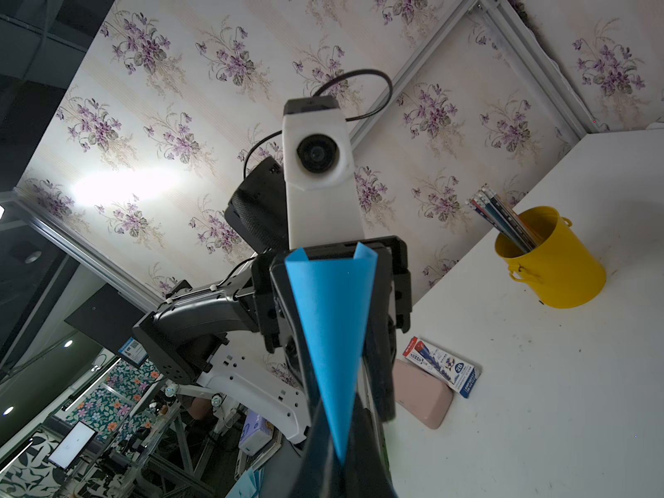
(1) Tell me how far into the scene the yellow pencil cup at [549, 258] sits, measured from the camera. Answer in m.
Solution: 0.374 m
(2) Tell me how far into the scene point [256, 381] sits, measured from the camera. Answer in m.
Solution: 0.448 m
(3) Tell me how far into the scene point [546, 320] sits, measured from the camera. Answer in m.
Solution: 0.422 m
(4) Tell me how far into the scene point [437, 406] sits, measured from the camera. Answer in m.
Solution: 0.450 m
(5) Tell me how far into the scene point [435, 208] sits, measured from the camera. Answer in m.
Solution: 0.718 m
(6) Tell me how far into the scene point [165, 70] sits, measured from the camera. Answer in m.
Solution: 0.628 m
